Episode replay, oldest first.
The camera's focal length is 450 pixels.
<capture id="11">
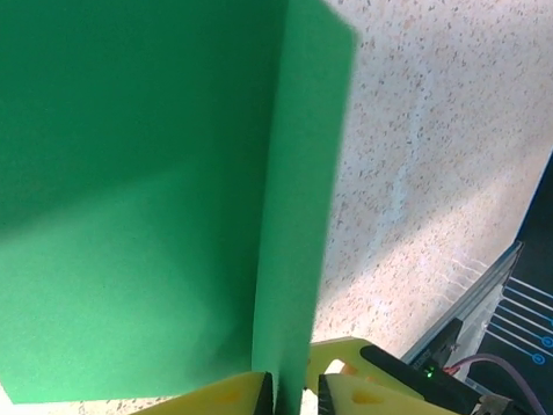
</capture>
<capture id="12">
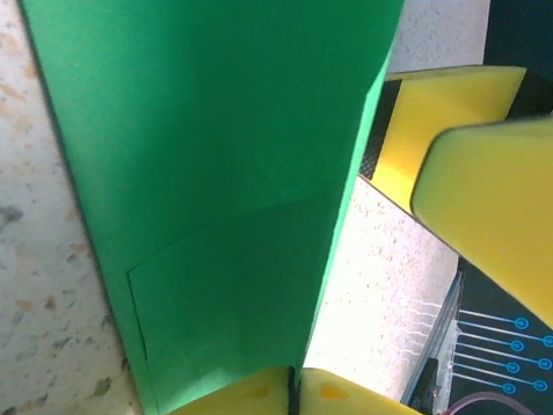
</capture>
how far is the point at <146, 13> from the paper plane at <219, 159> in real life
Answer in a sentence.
The paper plane at <219, 159> and the point at <146, 13> are 1.1 inches apart.

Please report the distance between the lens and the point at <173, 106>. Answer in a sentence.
The point at <173, 106> appears at a camera distance of 3.1 inches.

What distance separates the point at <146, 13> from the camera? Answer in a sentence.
The distance from the camera to the point at <146, 13> is 2.8 inches.

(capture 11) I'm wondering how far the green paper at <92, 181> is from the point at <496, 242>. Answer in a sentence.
The vector from the point at <496, 242> to the green paper at <92, 181> has a length of 19.7 inches.

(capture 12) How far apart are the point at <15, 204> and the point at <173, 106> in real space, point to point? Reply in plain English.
Straight-line distance, the point at <15, 204> to the point at <173, 106>: 1.2 inches.

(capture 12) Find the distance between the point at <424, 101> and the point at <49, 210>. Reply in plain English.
Straight-line distance, the point at <424, 101> to the point at <49, 210>: 4.0 inches.

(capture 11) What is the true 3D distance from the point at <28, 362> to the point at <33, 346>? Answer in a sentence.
The point at <28, 362> and the point at <33, 346> are 0.2 inches apart.

